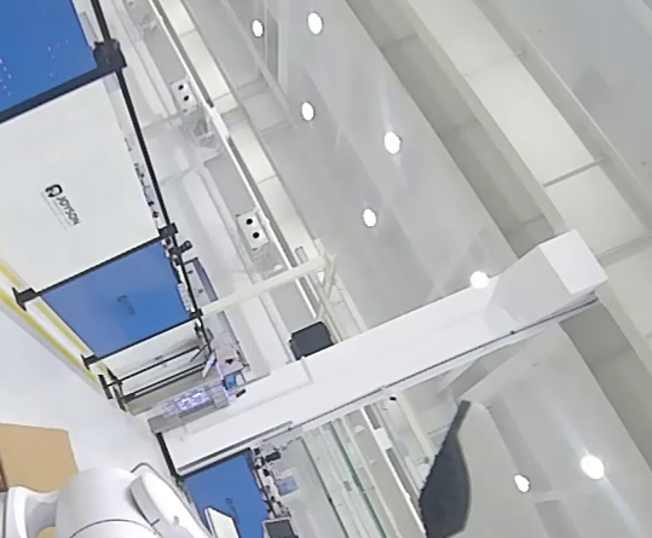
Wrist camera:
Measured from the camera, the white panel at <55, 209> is 298.4 centimetres away.
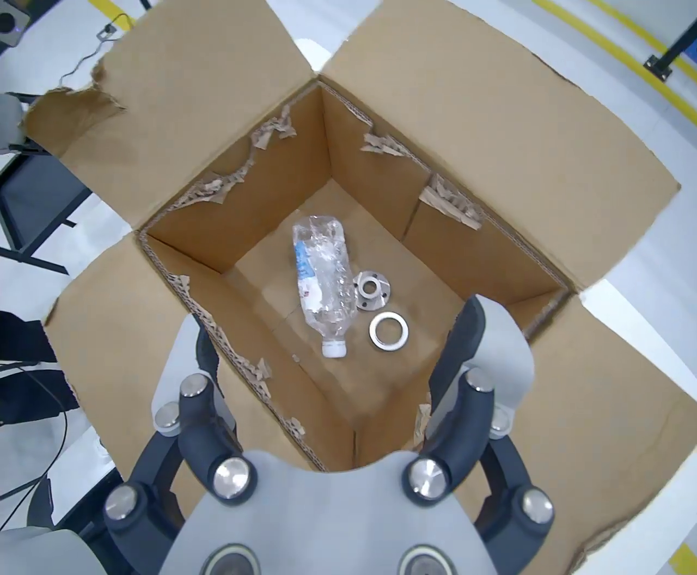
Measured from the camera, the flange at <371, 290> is 36.4 centimetres away.
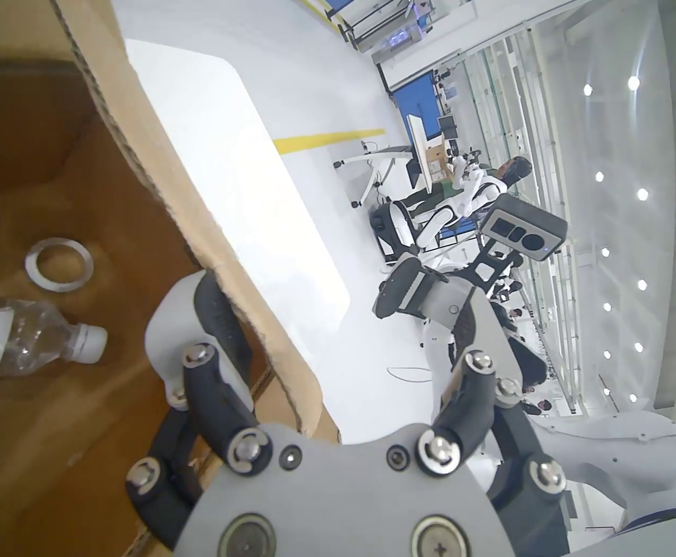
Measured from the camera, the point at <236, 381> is 8.5 centimetres away.
